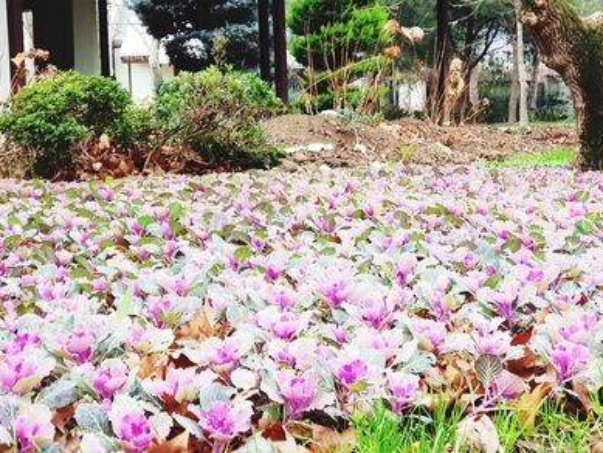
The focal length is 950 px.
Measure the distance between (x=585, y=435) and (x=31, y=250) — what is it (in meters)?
1.81

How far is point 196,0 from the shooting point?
13.9 meters

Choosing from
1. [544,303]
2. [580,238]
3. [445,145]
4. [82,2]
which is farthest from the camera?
[82,2]

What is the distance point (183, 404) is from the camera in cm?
136

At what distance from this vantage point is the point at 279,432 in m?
1.34

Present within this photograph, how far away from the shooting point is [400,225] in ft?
10.5

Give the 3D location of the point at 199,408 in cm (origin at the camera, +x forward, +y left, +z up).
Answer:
(132, 14, -25)

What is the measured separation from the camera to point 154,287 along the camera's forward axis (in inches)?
81.6

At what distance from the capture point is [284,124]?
9240 millimetres

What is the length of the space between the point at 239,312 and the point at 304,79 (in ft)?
37.7

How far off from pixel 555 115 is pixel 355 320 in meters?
25.4

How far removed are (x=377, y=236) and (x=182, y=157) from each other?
4.68 metres

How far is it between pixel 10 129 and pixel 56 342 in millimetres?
5306

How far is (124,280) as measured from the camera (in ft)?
7.62

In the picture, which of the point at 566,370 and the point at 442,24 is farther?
the point at 442,24

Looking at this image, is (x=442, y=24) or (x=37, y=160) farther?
(x=442, y=24)

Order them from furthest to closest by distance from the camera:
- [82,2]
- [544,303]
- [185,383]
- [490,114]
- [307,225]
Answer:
[490,114] → [82,2] → [307,225] → [544,303] → [185,383]

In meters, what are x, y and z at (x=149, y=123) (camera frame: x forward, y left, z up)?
(7.31, 1.15, 0.78)

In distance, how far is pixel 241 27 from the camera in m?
13.8

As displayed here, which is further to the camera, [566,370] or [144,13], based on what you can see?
[144,13]

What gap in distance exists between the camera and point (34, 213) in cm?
375

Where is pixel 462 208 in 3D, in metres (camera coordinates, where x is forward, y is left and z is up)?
(3.59, -0.61, 0.07)

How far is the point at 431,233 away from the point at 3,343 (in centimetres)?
155
